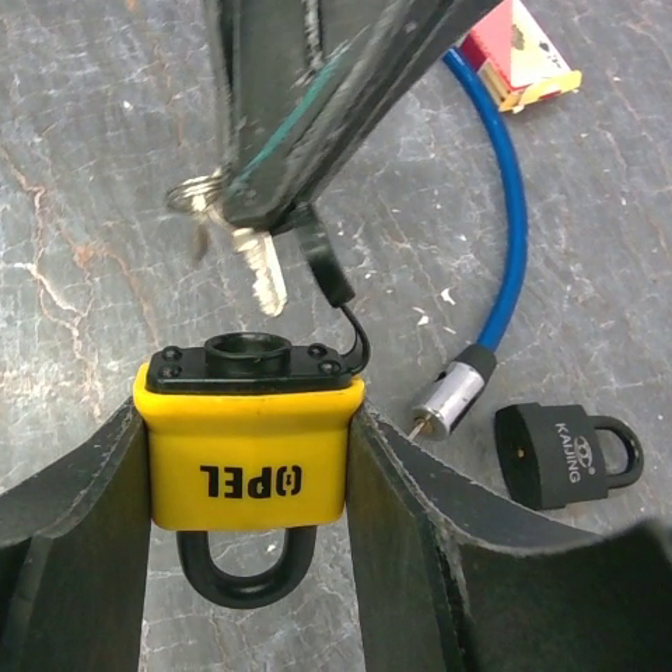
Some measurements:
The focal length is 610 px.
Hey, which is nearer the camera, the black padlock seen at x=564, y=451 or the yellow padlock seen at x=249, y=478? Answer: yellow padlock
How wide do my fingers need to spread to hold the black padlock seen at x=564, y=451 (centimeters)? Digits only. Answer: 5.2
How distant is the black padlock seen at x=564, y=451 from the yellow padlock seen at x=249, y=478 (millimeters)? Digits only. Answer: 253
